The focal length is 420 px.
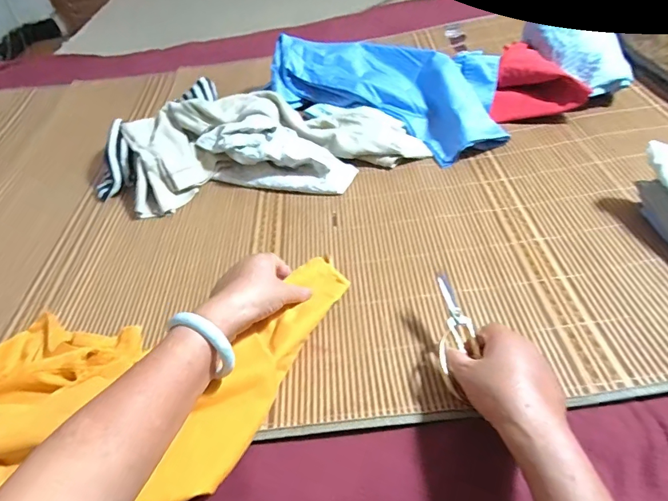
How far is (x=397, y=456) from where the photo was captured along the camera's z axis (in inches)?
15.13

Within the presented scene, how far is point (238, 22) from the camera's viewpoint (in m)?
1.376

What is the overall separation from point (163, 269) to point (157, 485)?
32.4 cm

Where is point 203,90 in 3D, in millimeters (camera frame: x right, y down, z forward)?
(-252, -311, 817)

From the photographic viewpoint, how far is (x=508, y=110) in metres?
0.788

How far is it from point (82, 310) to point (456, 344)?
0.482 m

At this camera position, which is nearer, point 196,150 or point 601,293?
point 601,293

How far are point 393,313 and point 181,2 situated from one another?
4.894 feet

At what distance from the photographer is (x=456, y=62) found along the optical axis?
2.595 ft

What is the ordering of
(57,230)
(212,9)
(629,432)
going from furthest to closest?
(212,9)
(57,230)
(629,432)

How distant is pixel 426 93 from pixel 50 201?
2.364 feet

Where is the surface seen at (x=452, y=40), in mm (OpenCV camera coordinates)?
(286, -509, 1021)

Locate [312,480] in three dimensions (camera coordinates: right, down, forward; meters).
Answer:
(-0.020, 0.211, 0.387)

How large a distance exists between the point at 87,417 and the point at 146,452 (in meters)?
0.051

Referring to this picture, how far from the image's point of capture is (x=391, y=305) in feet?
1.701

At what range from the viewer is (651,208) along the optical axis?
1.763 feet

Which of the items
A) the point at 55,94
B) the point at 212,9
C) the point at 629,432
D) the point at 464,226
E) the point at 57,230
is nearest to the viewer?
the point at 629,432

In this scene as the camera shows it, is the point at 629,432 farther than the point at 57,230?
No

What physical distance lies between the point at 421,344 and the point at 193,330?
245mm

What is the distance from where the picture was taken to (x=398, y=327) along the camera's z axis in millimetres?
493

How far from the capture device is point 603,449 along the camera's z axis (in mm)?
378

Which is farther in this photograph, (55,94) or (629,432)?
(55,94)

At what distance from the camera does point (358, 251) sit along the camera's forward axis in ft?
1.935
